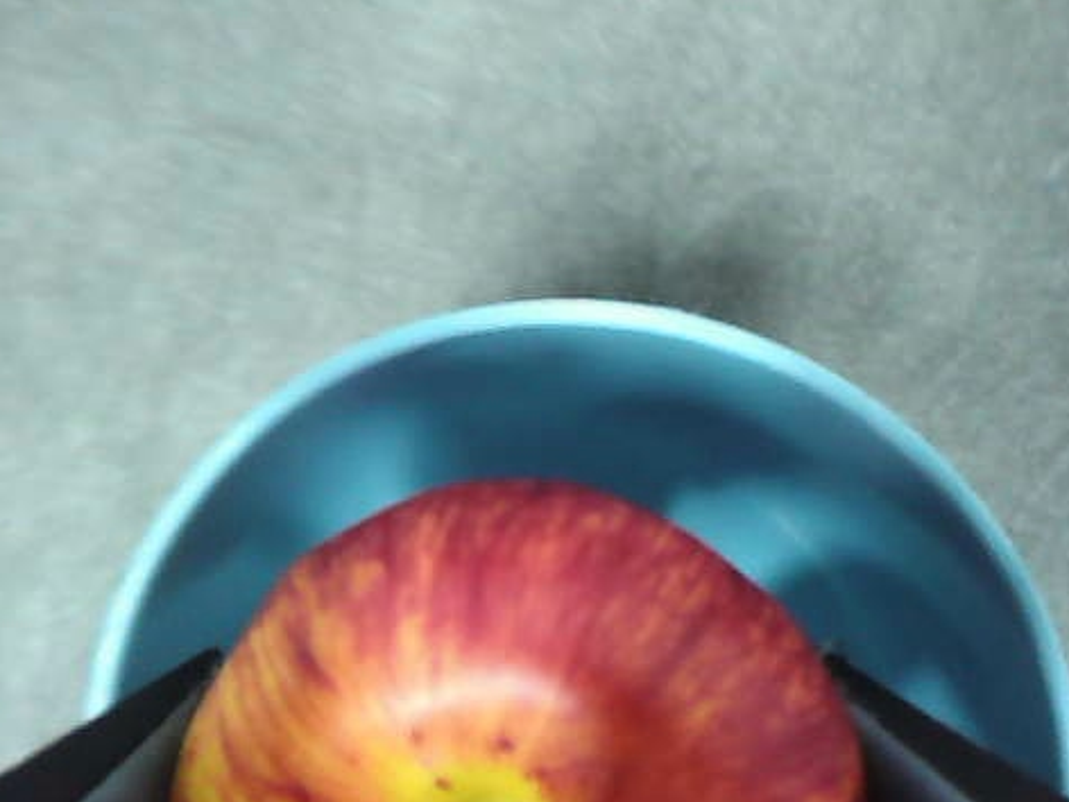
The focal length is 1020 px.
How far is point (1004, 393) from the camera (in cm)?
17.0
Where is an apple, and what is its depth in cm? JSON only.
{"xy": [508, 719], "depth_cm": 8.7}
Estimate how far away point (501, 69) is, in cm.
17.7
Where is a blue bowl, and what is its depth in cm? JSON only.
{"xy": [678, 413], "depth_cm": 14.7}
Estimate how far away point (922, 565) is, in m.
0.13
